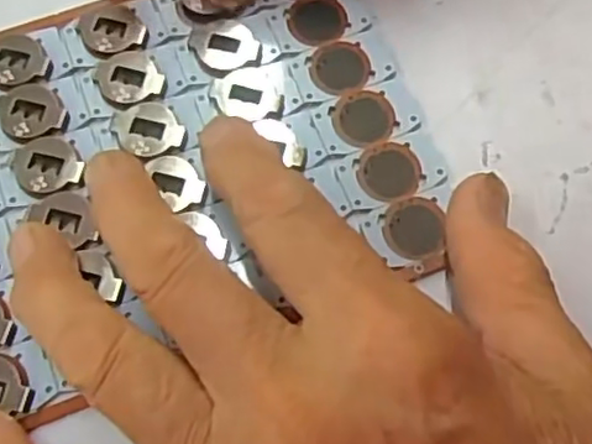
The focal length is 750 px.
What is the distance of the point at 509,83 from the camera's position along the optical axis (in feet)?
0.75

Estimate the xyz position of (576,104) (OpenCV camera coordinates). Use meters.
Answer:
(0.084, -0.035, 0.225)

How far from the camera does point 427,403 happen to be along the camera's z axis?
135 mm

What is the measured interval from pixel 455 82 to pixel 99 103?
0.11m

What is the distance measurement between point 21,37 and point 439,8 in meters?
0.13

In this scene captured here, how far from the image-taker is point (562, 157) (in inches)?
8.67

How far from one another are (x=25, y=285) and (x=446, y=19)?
14.8 centimetres

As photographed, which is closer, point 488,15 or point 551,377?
point 551,377

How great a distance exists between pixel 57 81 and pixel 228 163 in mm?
69

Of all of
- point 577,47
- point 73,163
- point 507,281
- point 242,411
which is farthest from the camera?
point 577,47

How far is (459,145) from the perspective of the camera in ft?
0.72

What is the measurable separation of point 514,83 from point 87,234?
0.13 metres

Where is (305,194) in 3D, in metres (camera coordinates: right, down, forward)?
(0.002, -0.006, 0.172)

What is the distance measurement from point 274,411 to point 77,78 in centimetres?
12.9

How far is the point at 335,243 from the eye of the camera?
16.1cm

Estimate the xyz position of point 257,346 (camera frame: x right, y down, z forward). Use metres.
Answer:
(-0.008, 0.025, 0.150)

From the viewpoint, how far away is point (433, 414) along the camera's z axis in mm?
135

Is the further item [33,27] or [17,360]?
[33,27]

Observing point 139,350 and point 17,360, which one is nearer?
point 139,350

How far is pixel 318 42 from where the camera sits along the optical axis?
22.9 cm

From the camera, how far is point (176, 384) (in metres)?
0.16

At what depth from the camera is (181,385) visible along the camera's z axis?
15.7 centimetres

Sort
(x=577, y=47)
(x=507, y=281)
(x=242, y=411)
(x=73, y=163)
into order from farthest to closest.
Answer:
(x=577, y=47)
(x=73, y=163)
(x=507, y=281)
(x=242, y=411)
